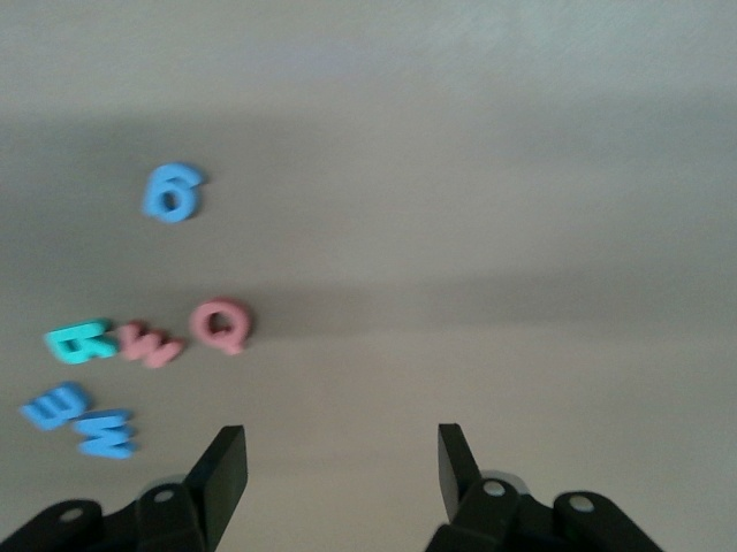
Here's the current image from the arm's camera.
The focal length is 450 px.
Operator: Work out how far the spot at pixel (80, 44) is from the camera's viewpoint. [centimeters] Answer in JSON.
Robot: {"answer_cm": 21.7}
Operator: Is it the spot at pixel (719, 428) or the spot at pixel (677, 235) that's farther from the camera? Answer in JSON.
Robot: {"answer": "spot at pixel (719, 428)"}
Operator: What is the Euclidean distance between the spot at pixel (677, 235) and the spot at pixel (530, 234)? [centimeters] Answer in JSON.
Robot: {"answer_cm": 9.3}
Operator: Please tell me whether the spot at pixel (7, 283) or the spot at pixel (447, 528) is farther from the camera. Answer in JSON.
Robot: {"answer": "spot at pixel (7, 283)"}
